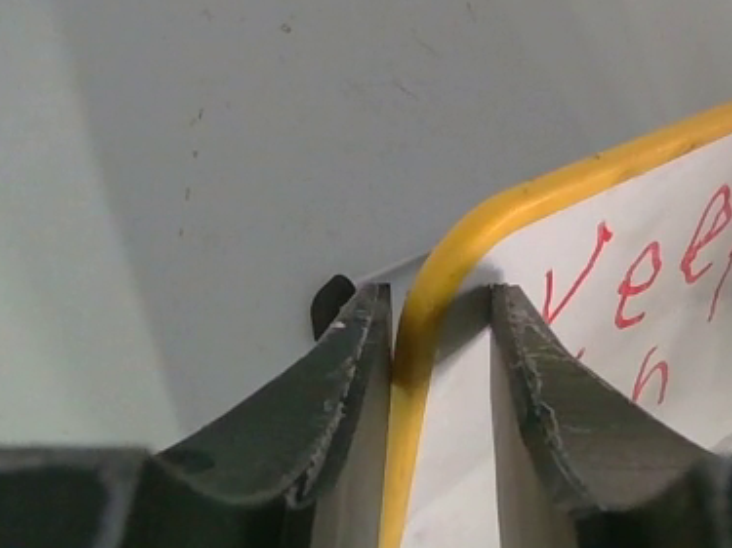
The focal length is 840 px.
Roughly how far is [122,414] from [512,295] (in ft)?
0.574

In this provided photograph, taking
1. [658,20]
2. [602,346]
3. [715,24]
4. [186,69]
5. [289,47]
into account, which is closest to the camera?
[602,346]

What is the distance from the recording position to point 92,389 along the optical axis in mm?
271

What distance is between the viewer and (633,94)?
1.460 ft

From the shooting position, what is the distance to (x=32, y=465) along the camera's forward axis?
1.44 inches

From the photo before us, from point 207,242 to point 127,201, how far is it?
1.18 inches

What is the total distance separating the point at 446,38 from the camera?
1.253 ft

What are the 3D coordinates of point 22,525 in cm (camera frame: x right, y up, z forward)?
(-1.3, -1.0, 3.5)

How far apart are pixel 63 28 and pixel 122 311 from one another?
10.0 centimetres

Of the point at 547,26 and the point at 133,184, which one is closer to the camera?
the point at 133,184

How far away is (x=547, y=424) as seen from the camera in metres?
0.085

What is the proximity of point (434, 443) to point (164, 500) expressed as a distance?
0.424ft

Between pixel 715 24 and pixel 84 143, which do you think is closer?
pixel 84 143

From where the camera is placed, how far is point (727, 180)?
0.665ft

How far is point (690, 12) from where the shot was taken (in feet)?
1.623

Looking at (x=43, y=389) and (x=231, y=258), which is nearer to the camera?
(x=43, y=389)

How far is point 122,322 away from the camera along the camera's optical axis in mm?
280

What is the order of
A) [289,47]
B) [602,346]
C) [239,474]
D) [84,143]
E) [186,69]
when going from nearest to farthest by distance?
[239,474]
[602,346]
[84,143]
[186,69]
[289,47]

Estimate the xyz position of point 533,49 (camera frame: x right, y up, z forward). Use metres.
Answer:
(0.085, 0.113, 0.410)

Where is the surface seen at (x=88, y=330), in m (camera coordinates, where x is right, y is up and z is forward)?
(-0.085, -0.017, 0.274)

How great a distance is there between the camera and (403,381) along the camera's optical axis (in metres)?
0.149

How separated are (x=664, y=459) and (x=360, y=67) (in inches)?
11.76

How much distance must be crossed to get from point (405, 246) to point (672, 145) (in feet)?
0.583
